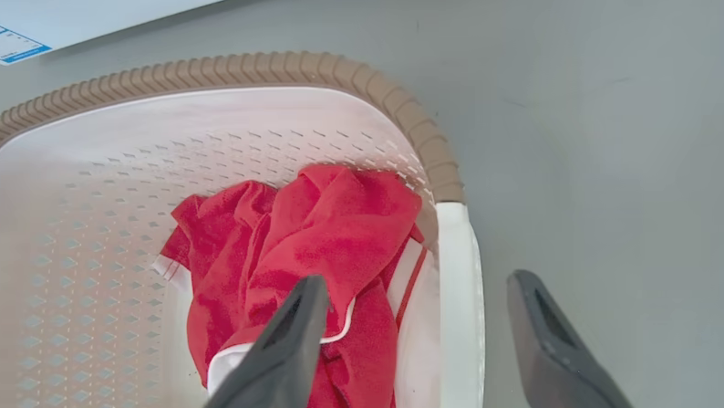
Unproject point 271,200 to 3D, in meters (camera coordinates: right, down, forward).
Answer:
(-0.053, -0.002, 0.277)

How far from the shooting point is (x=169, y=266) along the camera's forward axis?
13.69 inches

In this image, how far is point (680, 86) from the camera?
231mm

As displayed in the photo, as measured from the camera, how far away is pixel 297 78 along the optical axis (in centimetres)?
18.4

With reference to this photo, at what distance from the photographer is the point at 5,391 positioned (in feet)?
0.87

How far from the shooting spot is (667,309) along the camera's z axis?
21.5 cm

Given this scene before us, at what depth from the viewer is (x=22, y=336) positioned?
27.9 centimetres

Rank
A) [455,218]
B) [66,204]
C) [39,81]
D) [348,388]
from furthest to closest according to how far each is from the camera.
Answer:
[39,81]
[66,204]
[348,388]
[455,218]

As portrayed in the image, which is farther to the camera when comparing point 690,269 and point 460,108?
point 460,108

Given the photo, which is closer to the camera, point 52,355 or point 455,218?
point 455,218

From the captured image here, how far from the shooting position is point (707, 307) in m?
0.20

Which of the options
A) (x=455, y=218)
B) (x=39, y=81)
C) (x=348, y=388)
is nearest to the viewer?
(x=455, y=218)

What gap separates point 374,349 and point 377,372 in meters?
0.01

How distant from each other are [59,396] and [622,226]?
1.171 feet

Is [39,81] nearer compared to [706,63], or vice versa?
[706,63]

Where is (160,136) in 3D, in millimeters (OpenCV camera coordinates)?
(-102, -34, 244)

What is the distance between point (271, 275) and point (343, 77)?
9.4 cm

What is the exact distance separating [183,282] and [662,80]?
1.140 feet

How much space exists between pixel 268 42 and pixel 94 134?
0.18 meters

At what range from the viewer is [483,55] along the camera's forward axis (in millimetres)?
297

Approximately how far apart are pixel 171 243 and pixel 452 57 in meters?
0.24

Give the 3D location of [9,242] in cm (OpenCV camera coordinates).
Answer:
(-20.2, 2.3, 27.4)

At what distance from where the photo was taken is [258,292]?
214 millimetres
